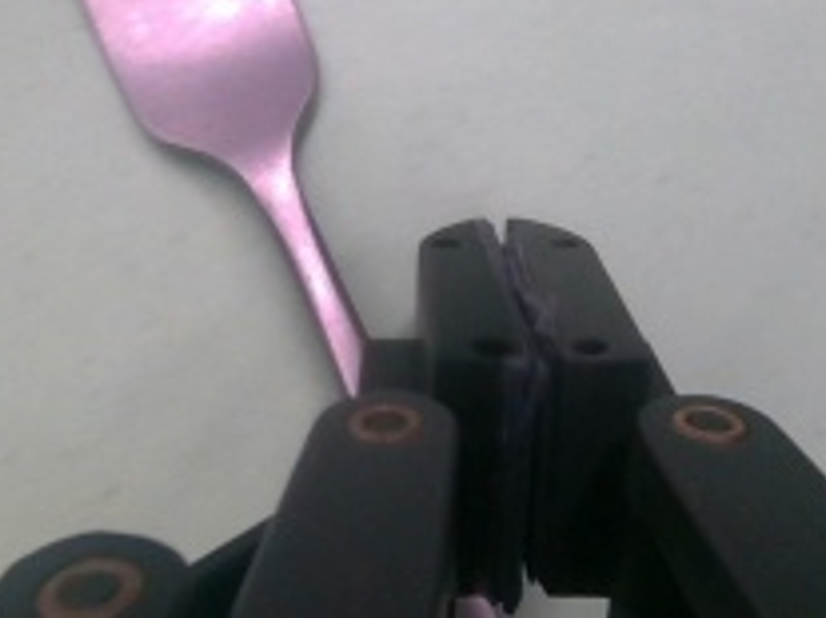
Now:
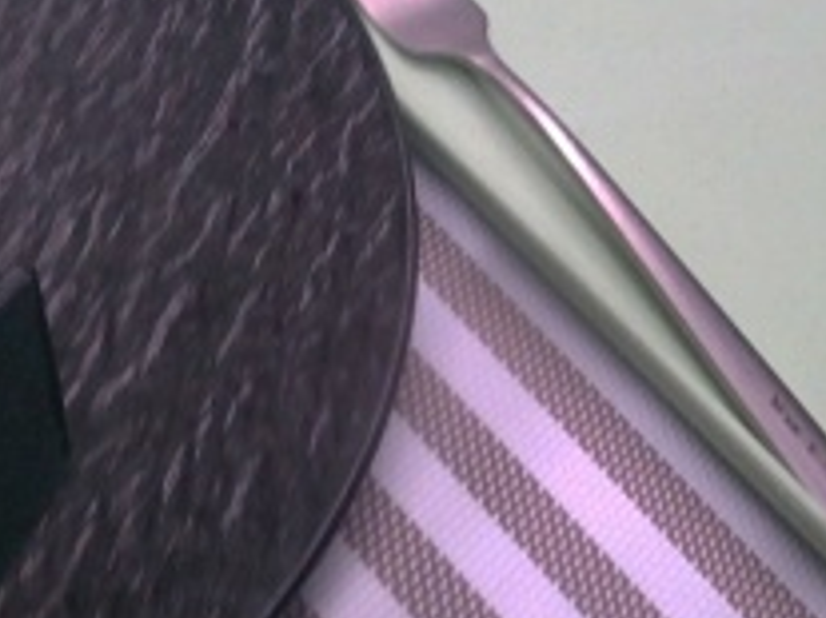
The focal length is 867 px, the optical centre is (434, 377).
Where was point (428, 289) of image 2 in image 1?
out of view
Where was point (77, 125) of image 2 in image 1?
out of view
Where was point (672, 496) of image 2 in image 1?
out of view
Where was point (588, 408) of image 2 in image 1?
out of view
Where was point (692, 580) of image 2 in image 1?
out of view
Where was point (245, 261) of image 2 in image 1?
out of view
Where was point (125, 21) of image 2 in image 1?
out of view
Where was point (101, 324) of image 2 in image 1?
out of view
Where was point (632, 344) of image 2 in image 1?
out of view
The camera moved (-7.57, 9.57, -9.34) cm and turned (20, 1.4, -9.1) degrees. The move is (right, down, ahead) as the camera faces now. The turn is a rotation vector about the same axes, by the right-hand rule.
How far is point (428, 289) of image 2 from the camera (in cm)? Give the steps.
In image 1: out of view, so can't triangulate
Depth ≈ 16.7 cm
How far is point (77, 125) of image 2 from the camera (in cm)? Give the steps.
In image 1: out of view, so can't triangulate
Depth ≈ 14.6 cm
